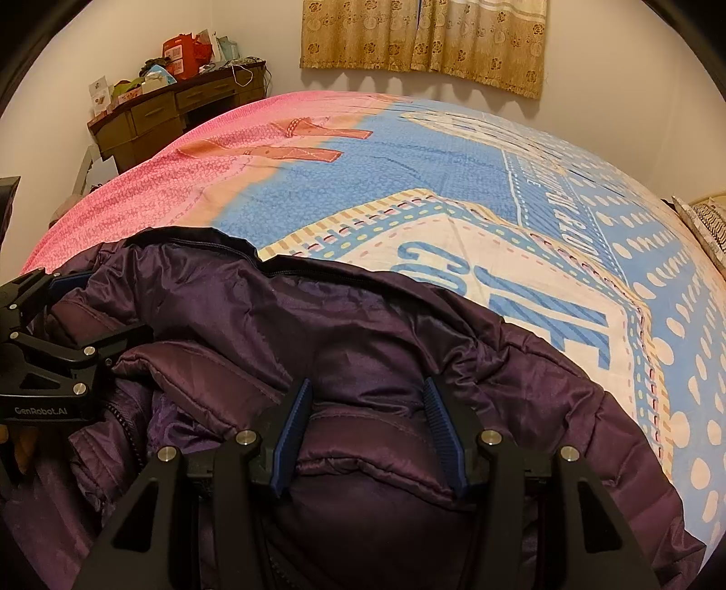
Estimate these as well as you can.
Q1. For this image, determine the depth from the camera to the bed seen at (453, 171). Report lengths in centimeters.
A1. It's about 24.9 cm away.

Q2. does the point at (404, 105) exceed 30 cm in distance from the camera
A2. Yes.

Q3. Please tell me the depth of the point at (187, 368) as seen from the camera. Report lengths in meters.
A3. I'd say 0.100 m.

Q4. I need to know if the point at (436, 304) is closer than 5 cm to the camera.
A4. No.

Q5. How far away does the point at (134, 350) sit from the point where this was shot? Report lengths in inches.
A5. The depth is 3.9 in.

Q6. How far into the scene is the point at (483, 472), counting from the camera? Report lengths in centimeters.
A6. 6.2 cm or so.

